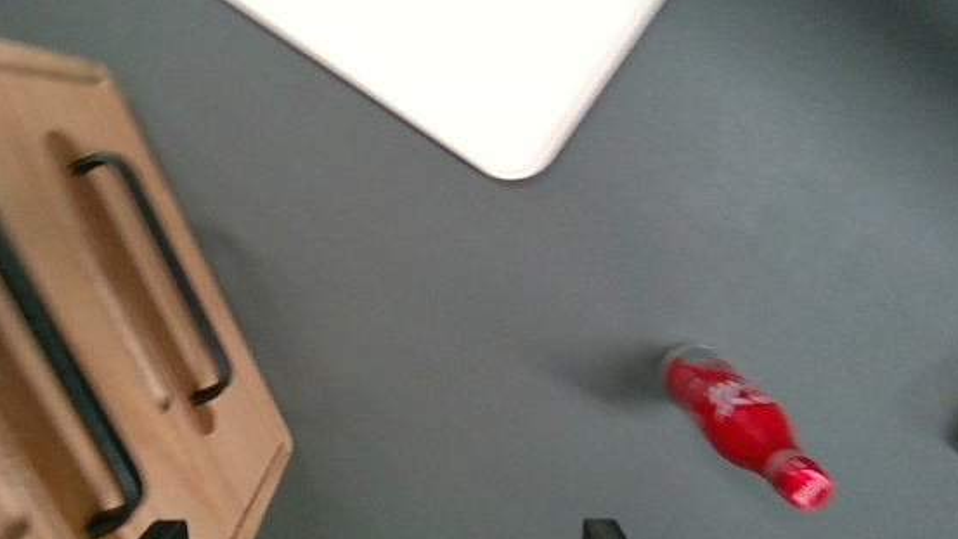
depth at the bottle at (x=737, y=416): 44.7 centimeters.
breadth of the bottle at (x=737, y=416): 5.1 centimeters.
